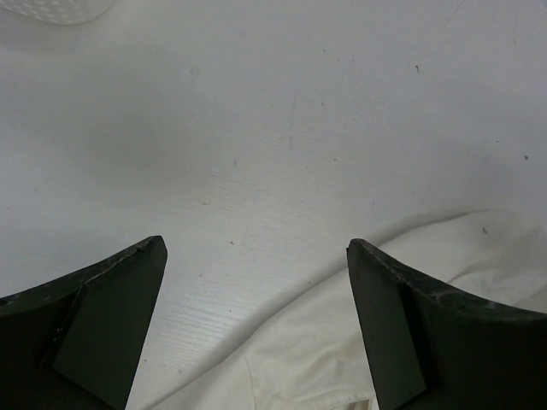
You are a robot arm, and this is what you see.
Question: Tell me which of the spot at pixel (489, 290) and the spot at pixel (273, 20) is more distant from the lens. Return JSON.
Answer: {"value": "spot at pixel (489, 290)"}

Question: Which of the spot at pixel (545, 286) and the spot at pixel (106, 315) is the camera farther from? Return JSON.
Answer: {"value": "spot at pixel (545, 286)"}

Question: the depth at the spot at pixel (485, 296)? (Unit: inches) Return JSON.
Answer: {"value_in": 16.9}

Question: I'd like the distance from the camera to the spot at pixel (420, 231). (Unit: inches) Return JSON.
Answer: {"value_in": 15.8}

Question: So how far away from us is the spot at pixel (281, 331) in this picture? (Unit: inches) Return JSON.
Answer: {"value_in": 13.1}

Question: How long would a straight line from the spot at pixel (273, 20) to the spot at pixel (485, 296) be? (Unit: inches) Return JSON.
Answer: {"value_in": 16.7}

